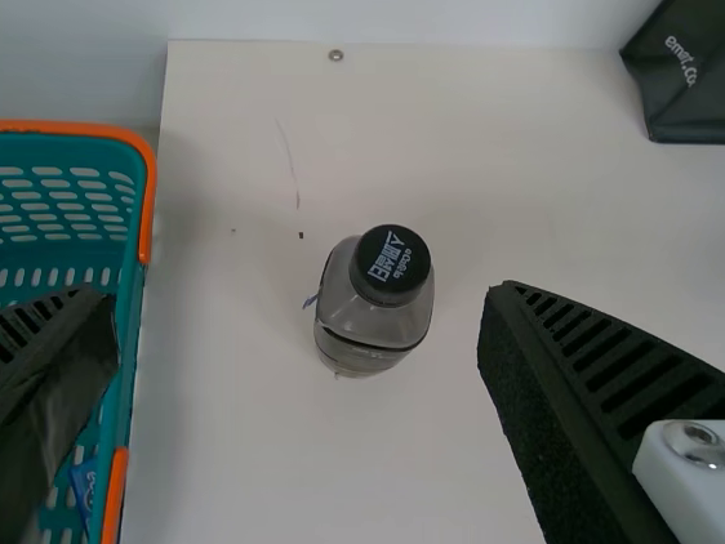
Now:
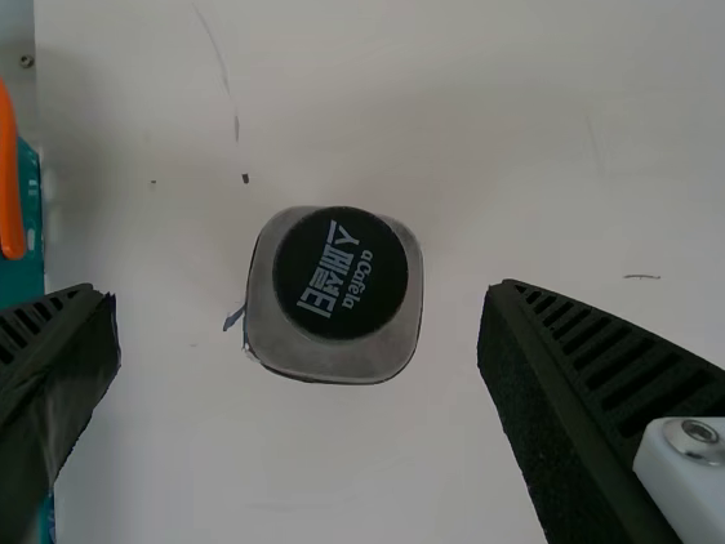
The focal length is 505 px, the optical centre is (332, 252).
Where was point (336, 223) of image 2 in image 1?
[391, 232]
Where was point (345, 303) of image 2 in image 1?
[394, 275]
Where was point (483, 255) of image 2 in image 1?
[473, 305]
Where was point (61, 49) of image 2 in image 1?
[178, 134]
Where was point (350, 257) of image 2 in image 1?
[398, 251]
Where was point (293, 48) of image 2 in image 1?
[343, 149]
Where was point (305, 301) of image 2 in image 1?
[372, 271]
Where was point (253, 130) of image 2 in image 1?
[310, 202]
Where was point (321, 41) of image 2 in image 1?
[363, 147]
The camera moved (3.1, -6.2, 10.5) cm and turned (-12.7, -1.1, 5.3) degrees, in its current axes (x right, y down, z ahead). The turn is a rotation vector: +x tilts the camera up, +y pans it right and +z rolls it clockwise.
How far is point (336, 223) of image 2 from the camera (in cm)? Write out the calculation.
In image 1: (391, 232)
Lens distortion: small
Without the rotation = (391, 232) rotated by (12.7, 1.1, -5.3) degrees = (396, 111)
Disparity in y = 111 - 223 = -112 px
Pixels from centre = 111 - 252 = -141 px
Depth = (focal length · move down - pixels from centre · move ahead) / disparity = (505 · (-6.2) - (-141) · 10.5) / (-112) = (-3131 - (-1480.5)) / (-112) = -1650.5 / (-112) = 14.7 cm
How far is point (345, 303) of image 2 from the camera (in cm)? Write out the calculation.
In image 1: (394, 275)
Lens distortion: small
Without the rotation = (394, 275) rotated by (12.7, 1.1, -5.3) degrees = (402, 156)
Disparity in y = 156 - 303 = -147 px
Pixels from centre = 156 - 252 = -96 px
Depth = (focal length · move down - pixels from centre · move ahead) / disparity = (505 · (-6.2) - (-96) · 10.5) / (-147) = (-3131 - (-1008)) / (-147) = -2123 / (-147) = 14.4 cm
